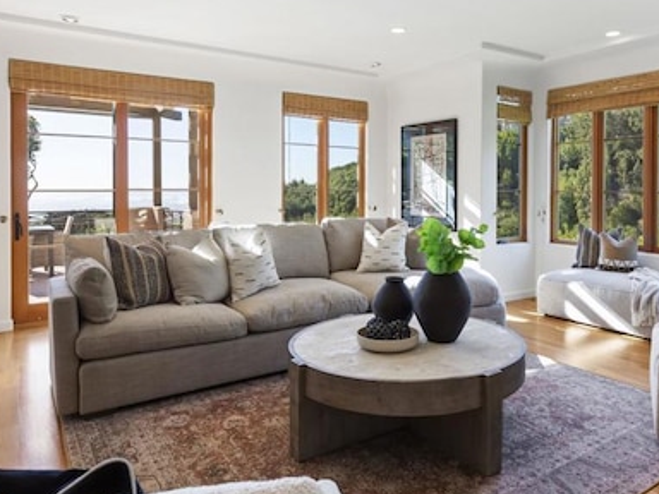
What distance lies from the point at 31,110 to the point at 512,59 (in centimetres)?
447

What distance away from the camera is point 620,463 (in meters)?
2.37

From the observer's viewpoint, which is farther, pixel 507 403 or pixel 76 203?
pixel 76 203

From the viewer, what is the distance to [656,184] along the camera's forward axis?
192 inches

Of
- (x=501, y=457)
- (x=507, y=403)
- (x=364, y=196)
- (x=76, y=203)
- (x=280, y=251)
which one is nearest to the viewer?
(x=501, y=457)

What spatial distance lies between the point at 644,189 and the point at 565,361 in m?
2.25

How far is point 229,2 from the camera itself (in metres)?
4.11

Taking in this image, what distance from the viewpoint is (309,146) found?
6.47m

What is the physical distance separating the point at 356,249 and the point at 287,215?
1.70m

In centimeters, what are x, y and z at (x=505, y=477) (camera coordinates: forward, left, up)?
(232, -75, -97)

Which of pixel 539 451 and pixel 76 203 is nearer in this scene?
pixel 539 451

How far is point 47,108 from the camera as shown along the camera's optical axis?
17.4ft

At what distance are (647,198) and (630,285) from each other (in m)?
1.11

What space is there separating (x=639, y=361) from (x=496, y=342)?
1743mm

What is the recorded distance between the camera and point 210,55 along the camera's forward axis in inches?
221

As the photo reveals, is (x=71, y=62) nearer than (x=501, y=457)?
No

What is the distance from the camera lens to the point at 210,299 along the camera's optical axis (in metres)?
3.76

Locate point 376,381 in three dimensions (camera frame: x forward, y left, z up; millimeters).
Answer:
(2260, -199, -539)

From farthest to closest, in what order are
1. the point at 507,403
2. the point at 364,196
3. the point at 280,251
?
the point at 364,196 > the point at 280,251 > the point at 507,403

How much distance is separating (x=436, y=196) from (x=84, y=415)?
4.02m

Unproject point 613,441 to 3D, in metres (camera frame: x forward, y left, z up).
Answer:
(2.56, -1.37, -0.94)

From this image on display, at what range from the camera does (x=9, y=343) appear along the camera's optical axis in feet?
15.8

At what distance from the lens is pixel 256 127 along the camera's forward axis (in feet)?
19.9
